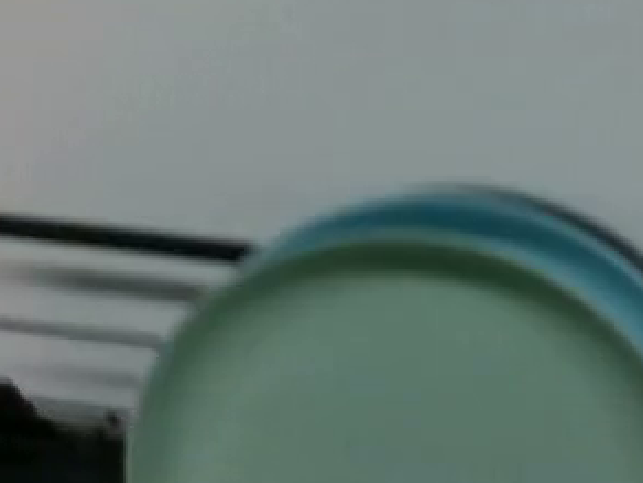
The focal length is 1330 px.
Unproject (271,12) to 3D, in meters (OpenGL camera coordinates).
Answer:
(-0.020, 0.093, -0.560)

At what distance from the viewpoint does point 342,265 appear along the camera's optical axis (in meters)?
0.40

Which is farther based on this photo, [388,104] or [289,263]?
[388,104]

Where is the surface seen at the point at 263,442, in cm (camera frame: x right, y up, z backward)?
(-1.9, -6.6, -43.7)

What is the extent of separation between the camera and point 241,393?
0.43 meters

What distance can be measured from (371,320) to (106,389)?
0.932ft

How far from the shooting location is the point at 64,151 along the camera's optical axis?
0.61 m

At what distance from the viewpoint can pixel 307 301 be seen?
0.41 metres

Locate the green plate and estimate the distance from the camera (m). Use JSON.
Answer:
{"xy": [415, 433], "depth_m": 0.419}

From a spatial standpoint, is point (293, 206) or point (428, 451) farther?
point (293, 206)

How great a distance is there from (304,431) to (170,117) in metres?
0.20

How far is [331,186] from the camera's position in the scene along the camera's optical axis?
580 millimetres

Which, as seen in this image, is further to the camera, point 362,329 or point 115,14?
point 115,14

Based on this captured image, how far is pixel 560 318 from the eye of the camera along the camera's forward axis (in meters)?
0.39

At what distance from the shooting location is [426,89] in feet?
1.80

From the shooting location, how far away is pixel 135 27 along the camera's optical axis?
22.92 inches

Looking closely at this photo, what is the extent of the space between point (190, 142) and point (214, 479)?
192 mm

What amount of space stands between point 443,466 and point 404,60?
0.20 meters
